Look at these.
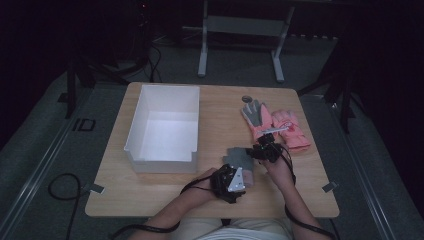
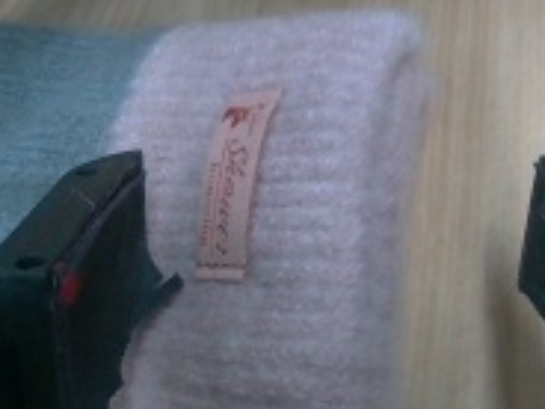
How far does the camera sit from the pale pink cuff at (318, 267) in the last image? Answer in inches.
3.8 in
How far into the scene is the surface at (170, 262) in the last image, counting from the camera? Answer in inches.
4.1 in
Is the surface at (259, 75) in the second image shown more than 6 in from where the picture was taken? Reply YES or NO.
NO
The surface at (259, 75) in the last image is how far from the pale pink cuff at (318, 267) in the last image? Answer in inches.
1.4 in
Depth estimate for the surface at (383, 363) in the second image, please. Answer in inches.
4.1 in
